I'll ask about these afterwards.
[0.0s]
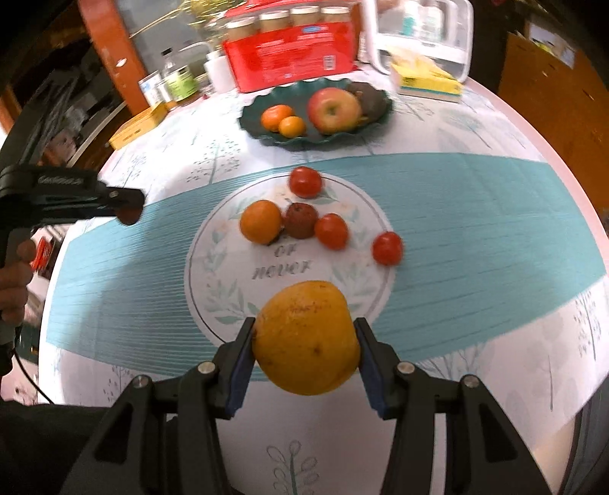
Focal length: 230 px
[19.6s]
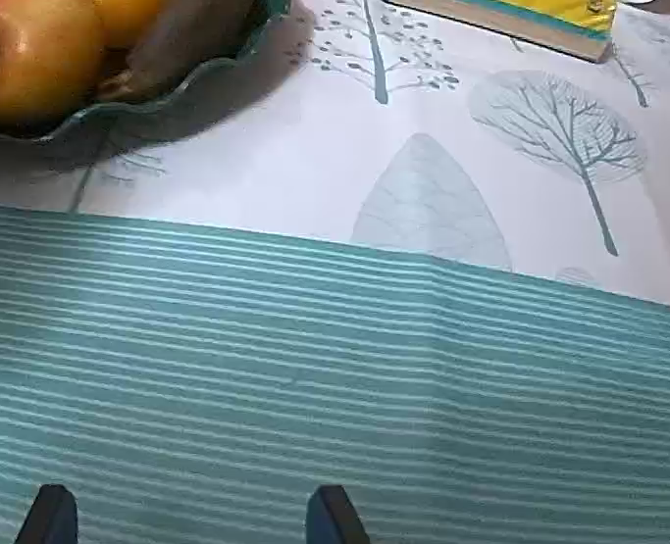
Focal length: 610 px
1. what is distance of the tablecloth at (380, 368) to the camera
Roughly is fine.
About 18cm.
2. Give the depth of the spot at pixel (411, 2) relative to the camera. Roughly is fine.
About 33cm.
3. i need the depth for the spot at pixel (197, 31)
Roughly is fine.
About 23cm.
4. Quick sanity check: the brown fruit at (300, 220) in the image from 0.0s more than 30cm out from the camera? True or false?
False.
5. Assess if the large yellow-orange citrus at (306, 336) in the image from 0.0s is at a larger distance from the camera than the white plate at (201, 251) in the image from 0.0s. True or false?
False.
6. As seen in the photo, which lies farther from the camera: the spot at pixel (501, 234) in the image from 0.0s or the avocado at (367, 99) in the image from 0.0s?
The avocado at (367, 99) in the image from 0.0s.
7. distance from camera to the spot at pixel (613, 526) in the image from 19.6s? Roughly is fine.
About 16cm.
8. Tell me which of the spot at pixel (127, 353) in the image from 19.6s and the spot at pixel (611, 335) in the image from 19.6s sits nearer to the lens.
The spot at pixel (127, 353) in the image from 19.6s.
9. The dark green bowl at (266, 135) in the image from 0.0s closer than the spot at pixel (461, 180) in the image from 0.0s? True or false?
False.
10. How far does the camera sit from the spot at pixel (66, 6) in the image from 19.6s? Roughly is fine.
About 19cm.
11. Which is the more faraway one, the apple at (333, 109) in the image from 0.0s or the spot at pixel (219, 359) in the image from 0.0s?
The apple at (333, 109) in the image from 0.0s.
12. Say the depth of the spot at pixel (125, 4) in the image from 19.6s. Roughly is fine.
About 23cm.
